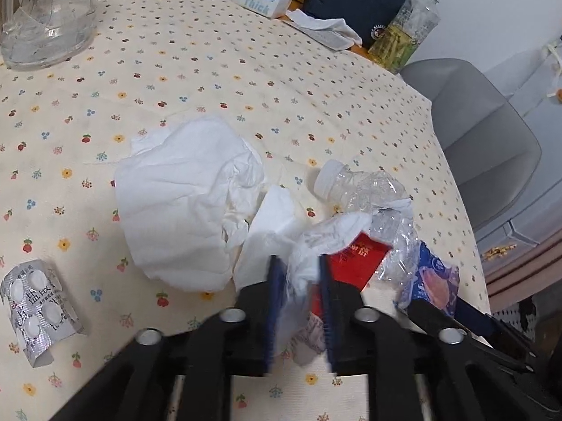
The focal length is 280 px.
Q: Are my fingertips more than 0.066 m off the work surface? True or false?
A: false
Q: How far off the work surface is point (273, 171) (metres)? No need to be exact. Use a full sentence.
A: Point (273, 171) is 0.00 m above the work surface.
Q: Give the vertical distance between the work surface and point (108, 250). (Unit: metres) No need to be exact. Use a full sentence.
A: Relative to the work surface, the height of point (108, 250) is 0.00 m.
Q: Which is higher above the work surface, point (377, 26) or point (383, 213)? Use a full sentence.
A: Of point (377, 26) and point (383, 213), point (377, 26) is higher.
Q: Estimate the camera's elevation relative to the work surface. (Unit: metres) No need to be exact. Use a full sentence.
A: The camera is 0.15 m above the work surface.
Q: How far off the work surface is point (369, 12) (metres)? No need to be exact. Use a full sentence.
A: Point (369, 12) is 0.09 m above the work surface.
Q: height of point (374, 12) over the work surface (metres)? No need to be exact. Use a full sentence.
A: Point (374, 12) is 0.09 m above the work surface.
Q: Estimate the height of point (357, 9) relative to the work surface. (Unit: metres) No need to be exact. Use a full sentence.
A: Relative to the work surface, the height of point (357, 9) is 0.08 m.
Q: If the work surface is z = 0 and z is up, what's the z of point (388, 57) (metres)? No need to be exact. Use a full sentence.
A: Measured up from the work surface, point (388, 57) is at 0.03 m.
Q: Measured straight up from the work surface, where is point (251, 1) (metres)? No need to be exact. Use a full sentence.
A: Point (251, 1) is 0.02 m above the work surface.
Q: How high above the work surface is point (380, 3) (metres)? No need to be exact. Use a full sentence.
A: Point (380, 3) is 0.12 m above the work surface.
